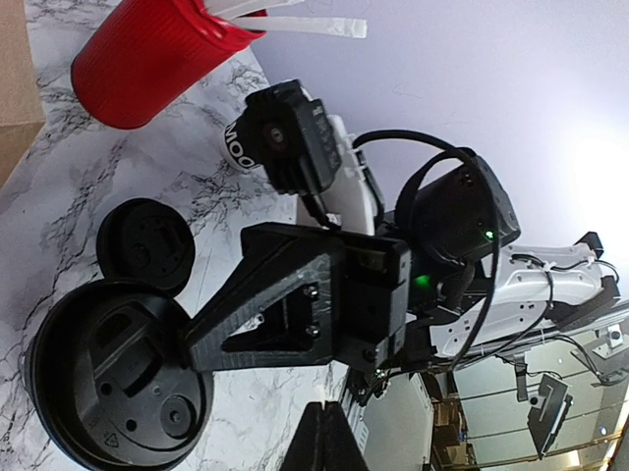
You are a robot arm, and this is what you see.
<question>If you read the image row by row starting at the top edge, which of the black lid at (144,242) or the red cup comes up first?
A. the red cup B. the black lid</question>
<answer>A. the red cup</answer>
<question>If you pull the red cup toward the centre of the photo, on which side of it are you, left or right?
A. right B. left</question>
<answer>A. right</answer>
